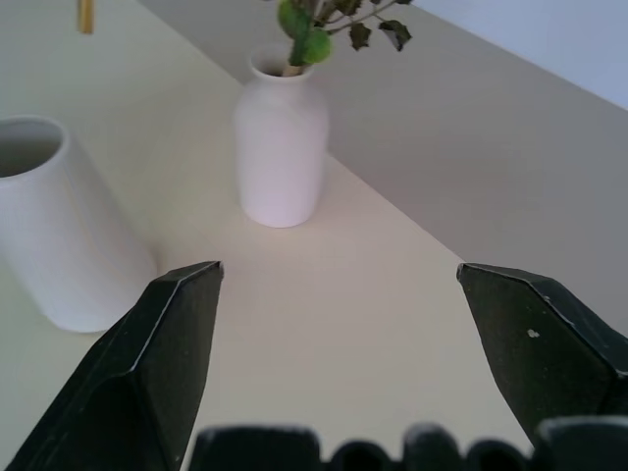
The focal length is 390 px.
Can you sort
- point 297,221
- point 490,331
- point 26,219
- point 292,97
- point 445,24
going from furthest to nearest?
point 445,24 → point 297,221 → point 292,97 → point 26,219 → point 490,331

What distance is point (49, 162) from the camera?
0.189 metres

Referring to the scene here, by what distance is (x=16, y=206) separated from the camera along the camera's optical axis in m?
0.189

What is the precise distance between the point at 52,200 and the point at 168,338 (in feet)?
0.562

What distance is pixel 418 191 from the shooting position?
42.4cm

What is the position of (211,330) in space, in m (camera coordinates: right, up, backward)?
(-0.024, -0.023, -0.095)

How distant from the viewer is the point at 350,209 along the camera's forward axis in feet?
1.295

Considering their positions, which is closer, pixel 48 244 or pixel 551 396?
pixel 551 396

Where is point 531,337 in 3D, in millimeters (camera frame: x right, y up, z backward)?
(42, -19, -73)

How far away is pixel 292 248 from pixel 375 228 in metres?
0.087

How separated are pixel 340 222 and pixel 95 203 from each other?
0.731 ft

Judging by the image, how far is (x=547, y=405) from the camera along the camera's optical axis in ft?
0.226

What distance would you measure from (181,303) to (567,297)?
0.071 meters

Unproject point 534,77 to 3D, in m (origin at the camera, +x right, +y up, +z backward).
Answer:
(0.355, 0.250, -0.604)

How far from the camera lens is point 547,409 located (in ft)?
0.226

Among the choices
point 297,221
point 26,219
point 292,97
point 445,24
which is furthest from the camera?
point 445,24

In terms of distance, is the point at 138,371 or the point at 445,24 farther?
the point at 445,24

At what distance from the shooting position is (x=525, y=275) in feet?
0.258

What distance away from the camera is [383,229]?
38.4cm

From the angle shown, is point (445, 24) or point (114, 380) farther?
point (445, 24)

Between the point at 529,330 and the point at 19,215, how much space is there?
0.739 feet

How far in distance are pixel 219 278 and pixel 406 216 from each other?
0.321m

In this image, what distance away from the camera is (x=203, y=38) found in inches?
22.45
